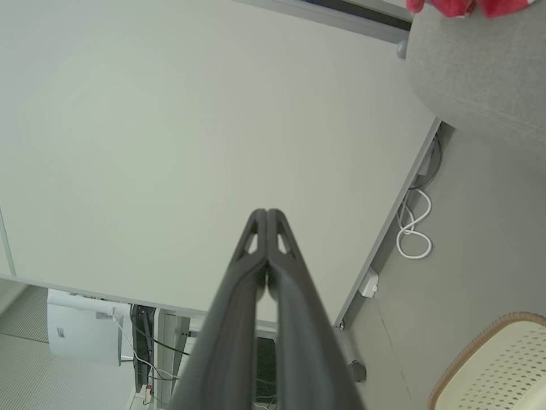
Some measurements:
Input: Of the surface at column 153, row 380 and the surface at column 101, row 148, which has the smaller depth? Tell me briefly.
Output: The surface at column 101, row 148 is in front.
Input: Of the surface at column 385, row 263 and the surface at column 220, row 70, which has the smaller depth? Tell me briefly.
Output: The surface at column 220, row 70 is in front.
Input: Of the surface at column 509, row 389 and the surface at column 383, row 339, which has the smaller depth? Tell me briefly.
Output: The surface at column 509, row 389 is in front.
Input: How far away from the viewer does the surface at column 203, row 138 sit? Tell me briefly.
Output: Roughly 71.2 centimetres.
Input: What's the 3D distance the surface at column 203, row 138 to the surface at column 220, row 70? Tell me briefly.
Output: About 16.8 centimetres apart.
